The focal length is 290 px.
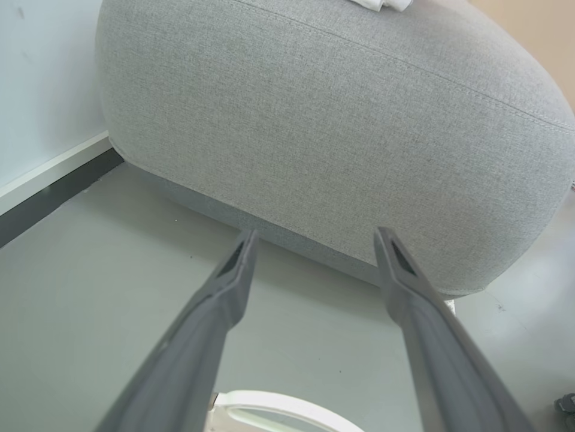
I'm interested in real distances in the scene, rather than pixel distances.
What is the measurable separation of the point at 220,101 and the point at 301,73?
0.086 m

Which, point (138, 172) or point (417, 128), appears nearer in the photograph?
point (417, 128)

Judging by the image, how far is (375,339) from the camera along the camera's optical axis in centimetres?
39.4

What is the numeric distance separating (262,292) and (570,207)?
97.5cm

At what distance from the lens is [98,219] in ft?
1.477

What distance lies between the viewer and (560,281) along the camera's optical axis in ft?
1.770

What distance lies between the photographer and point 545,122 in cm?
25.3

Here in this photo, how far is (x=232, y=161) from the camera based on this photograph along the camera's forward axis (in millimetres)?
331

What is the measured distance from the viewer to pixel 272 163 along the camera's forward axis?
12.46 inches

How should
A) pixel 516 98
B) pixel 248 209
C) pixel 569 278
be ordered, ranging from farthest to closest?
1. pixel 569 278
2. pixel 248 209
3. pixel 516 98

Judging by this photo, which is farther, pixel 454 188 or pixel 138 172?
pixel 138 172

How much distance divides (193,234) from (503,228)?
0.404 metres

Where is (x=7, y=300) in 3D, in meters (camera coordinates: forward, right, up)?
(0.341, -0.320, -0.096)

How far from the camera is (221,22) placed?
0.281m

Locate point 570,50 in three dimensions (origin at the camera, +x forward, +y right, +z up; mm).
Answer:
(1045, 1129, 670)

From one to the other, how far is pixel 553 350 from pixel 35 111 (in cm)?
82.8

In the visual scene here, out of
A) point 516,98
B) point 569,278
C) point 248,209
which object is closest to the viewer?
point 516,98

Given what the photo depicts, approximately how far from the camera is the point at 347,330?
15.64 inches

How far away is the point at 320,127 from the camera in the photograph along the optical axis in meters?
0.284

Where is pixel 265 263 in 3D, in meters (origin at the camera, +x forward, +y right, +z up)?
(0.451, -0.033, -0.074)

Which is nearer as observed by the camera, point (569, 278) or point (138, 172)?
point (138, 172)

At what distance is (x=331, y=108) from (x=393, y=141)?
66 millimetres

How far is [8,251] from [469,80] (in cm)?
57.0
